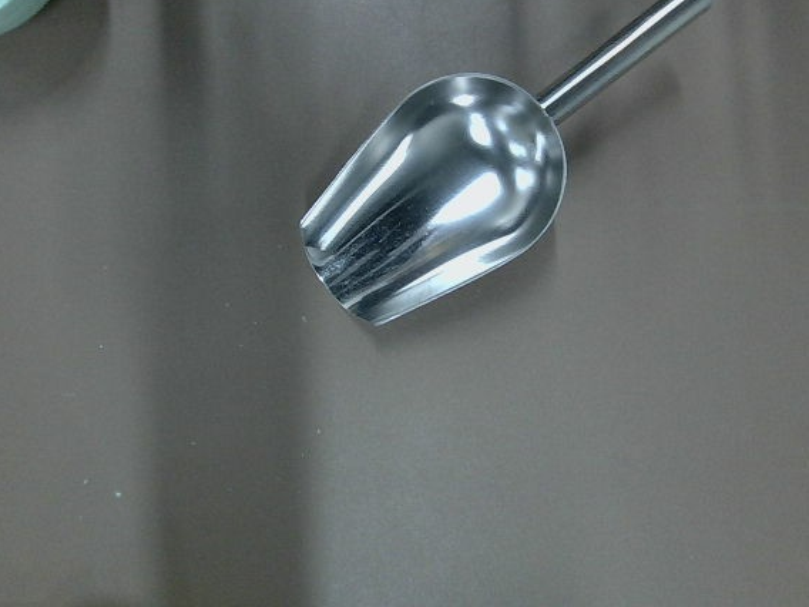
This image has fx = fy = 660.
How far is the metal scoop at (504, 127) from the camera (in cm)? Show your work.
Actual span ≈ 7.9 cm
Endpoints: (452, 75), (565, 188)
Apparent span = √((565 − 452)² + (188 − 75)²) = 160 px
Depth = focal length × actual span / apparent span = 660 × 7.9 / 160 = 32.6 cm
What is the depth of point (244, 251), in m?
0.370
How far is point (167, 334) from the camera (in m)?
0.369
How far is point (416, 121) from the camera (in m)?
0.339
